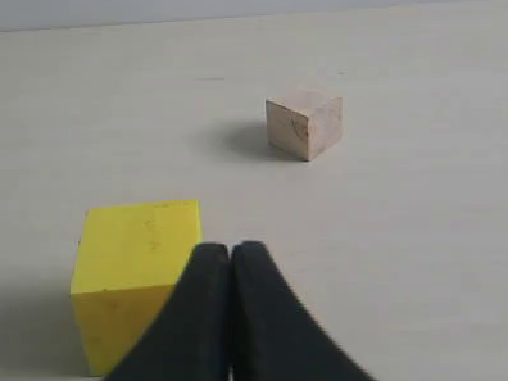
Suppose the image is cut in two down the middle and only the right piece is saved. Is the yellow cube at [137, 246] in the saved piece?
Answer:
no
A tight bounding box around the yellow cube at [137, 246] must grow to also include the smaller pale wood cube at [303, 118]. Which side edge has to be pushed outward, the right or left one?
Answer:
right
